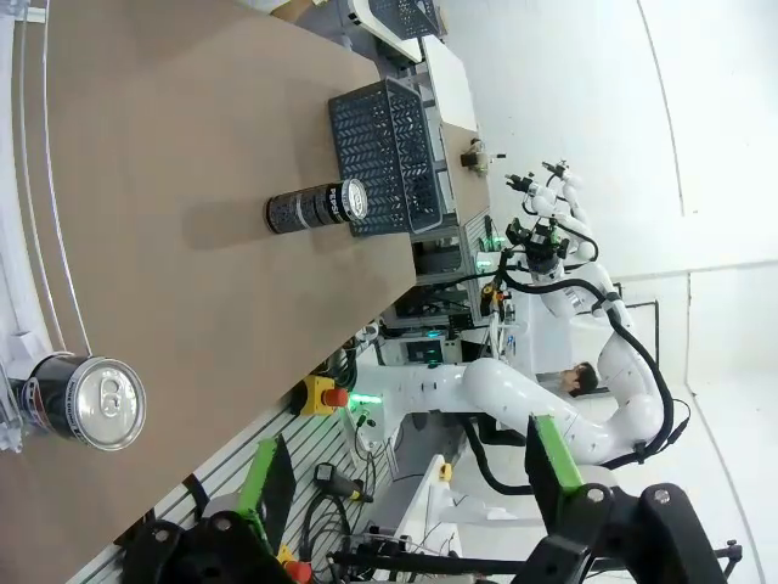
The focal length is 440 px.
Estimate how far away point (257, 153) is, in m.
0.58
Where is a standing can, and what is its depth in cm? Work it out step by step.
Pixel: (320, 207)
Edges: (313, 188), (319, 226)
Apparent size = √((319 - 313)² + (226 - 188)²) = 38 px
Physical size ≈ 5.3 cm
Distance = focal length · physical size / apparent size = 440 · 5.3 / 38 = 61.4 cm
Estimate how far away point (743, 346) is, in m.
3.60
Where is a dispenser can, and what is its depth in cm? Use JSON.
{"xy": [85, 399], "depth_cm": 20.1}
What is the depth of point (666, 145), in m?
3.36
